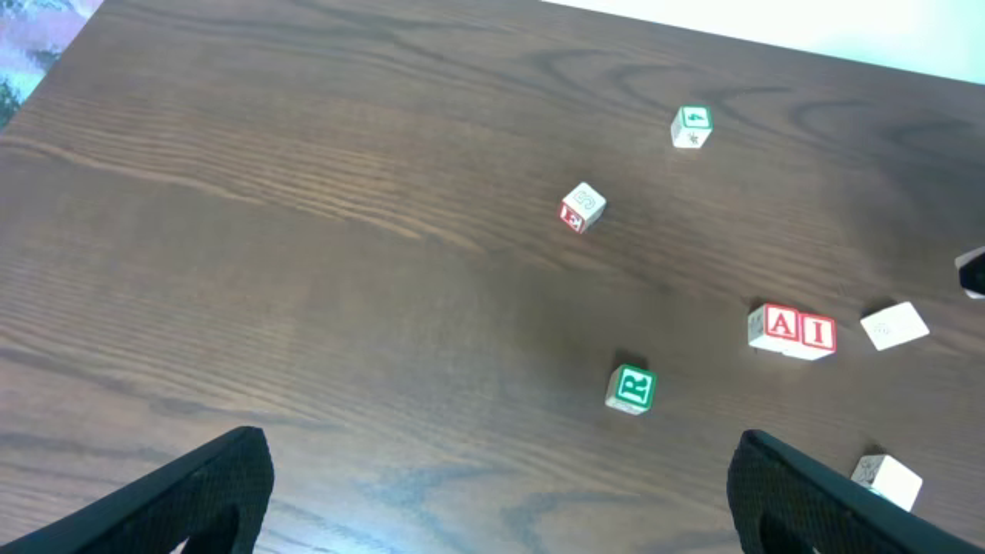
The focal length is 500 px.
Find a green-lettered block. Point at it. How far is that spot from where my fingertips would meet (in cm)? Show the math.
Where the fingertips would meet: pixel (491, 454), depth ≈ 9.5 cm
Green-lettered block: pixel (631, 391), depth ≈ 39.5 cm
Forward = object depth - fingertip depth = 39.5 - 9.5 = 30.0 cm
Right of the fingertips ≈ 10.8 cm
Down from the fingertips ≈ 5.7 cm
Straight-line distance = √(forward² + right² + down²) = √(30.0² + 10.8² + 5.7²) = 32.4 cm
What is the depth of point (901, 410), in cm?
42.4
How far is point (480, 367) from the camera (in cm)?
42.9
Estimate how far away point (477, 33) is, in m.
0.581
